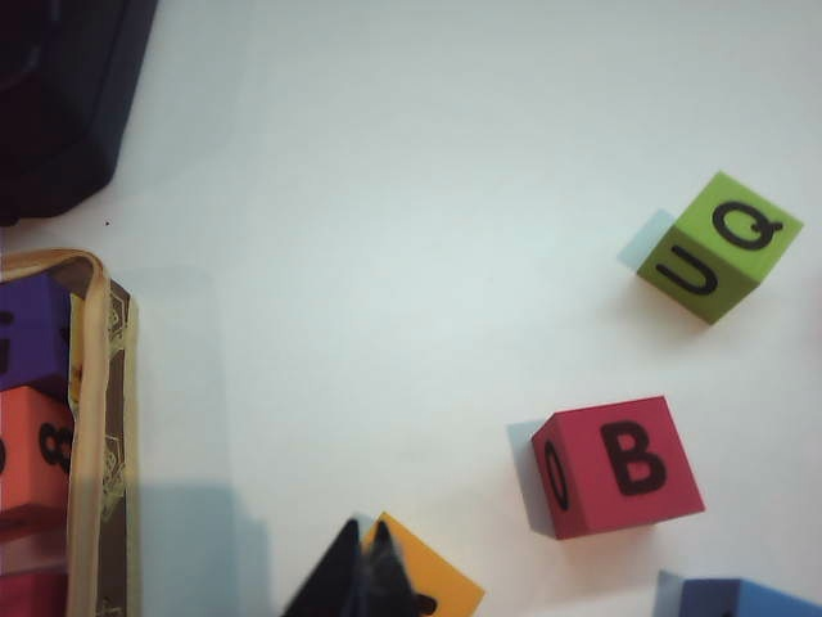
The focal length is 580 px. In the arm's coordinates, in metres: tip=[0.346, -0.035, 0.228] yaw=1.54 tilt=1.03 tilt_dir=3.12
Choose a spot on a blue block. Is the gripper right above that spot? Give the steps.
Blue block: at (707, 597)
Where the gripper would land: (397, 611)
Error right in the picture ≈ 0.131 m
Error up in the picture ≈ 0.008 m
Picture right, in the arm's axes = (cos(yaw), sin(yaw)) = (cos(1.54), sin(1.54)) = (0.031, 1.000)
Picture up, in the arm's axes = (-sin(yaw), cos(yaw)) = (-1.000, 0.031)
Move = error right * picture right + error up * picture up = 0.131 * (0.031, 1.000) + 0.008 * (-1.000, 0.031) = (-0.004, 0.131) m
Goal = tip + move = (0.346, -0.035) + (-0.004, 0.131) = (0.342, 0.096) m
Length of the move = sqrt((-0.004)^2 + 0.131^2) = 0.131 m
Lined up (within 0.02 m)? 0.131 >= 0.02, so no
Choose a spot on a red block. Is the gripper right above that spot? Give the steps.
Red block: at (35, 594)
Where the gripper would land: (397, 611)
Error right in the picture ≈ -0.132 m
Error up in the picture ≈ -0.001 m
Picture right, in the arm's axes = (cos(yaw), sin(yaw)) = (cos(1.54), sin(1.54)) = (0.031, 1.000)
Picture up, in the arm's axes = (-sin(yaw), cos(yaw)) = (-1.000, 0.031)
Move = error right * picture right + error up * picture up = -0.132 * (0.031, 1.000) + (-0.001) * (-1.000, 0.031) = (-0.003, -0.132) m
Goal = tip + move = (0.346, -0.035) + (-0.003, -0.132) = (0.343, -0.167) m
Length of the move = sqrt((-0.003)^2 + (-0.132)^2) = 0.132 m
Lined up (within 0.02 m)? 0.132 >= 0.02, so no
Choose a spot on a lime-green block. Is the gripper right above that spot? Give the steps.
Lime-green block: at (681, 269)
Where the gripper would land: (397, 611)
Error right in the picture ≈ 0.147 m
Error up in the picture ≈ 0.167 m
Picture right, in the arm's axes = (cos(yaw), sin(yaw)) = (cos(1.54), sin(1.54)) = (0.031, 1.000)
Picture up, in the arm's axes = (-sin(yaw), cos(yaw)) = (-1.000, 0.031)
Move = error right * picture right + error up * picture up = 0.147 * (0.031, 1.000) + 0.167 * (-1.000, 0.031) = (-0.162, 0.152) m
Goal = tip + move = (0.346, -0.035) + (-0.162, 0.152) = (0.184, 0.117) m
Length of the move = sqrt((-0.162)^2 + 0.152^2) = 0.222 m
Lined up (within 0.02 m)? 0.222 >= 0.02, so no
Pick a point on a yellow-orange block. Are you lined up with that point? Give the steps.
Yellow-orange block: at (450, 594)
Where the gripper would land: (397, 611)
Error right in the picture ≈ 0.021 m
Error up in the picture ≈ 0.005 m
Picture right, in the arm's axes = (cos(yaw), sin(yaw)) = (cos(1.54), sin(1.54)) = (0.031, 1.000)
Picture up, in the arm's axes = (-sin(yaw), cos(yaw)) = (-1.000, 0.031)
Move = error right * picture right + error up * picture up = 0.021 * (0.031, 1.000) + 0.005 * (-1.000, 0.031) = (-0.004, 0.021) m
Goal = tip + move = (0.346, -0.035) + (-0.004, 0.021) = (0.342, -0.014) m
Length of the move = sqrt((-0.004)^2 + 0.021^2) = 0.021 m
Lined up (within 0.02 m)? 0.021 >= 0.02, so no
